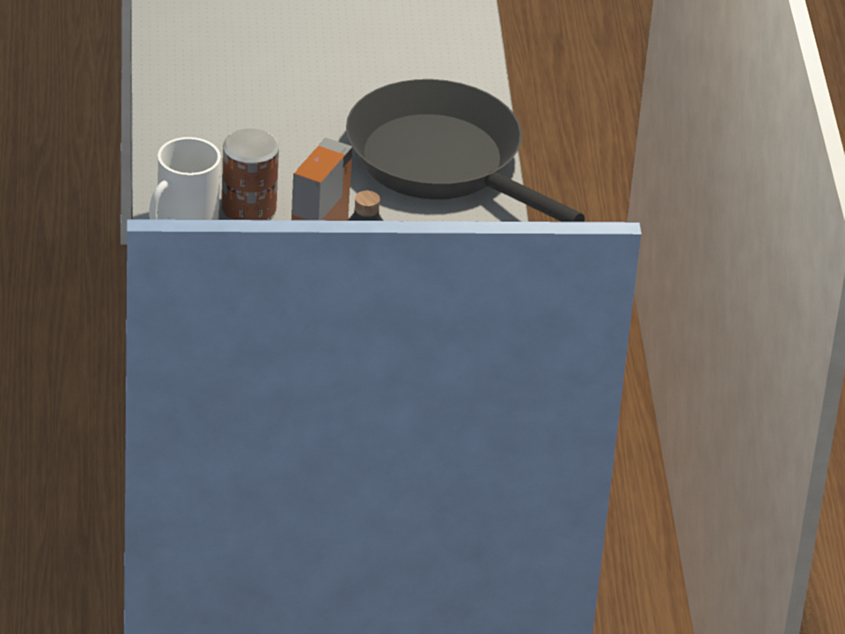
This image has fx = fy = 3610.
Range to the pan seen at <442, 143>, in meters?
approx. 4.95 meters

Work out how far the can seen at <250, 175> is from the camera's viewpoint. Give it in meters.
approx. 4.74 meters

Checking: how far is the mug seen at <187, 181> from my camera right now, in meters?
approx. 4.70 meters

Which is at less depth: the surface at <549, 167> or the surface at <257, 178>?
the surface at <257, 178>

is the surface at <350, 173> behind the surface at <693, 126> depth-wise
(yes/no)
no

Let me know the depth of the surface at <507, 119>. Give it in meters.
approx. 4.95 meters

For this image, is the surface at <488, 129> less than 2.6 meters away from the camera? (yes/no)
no

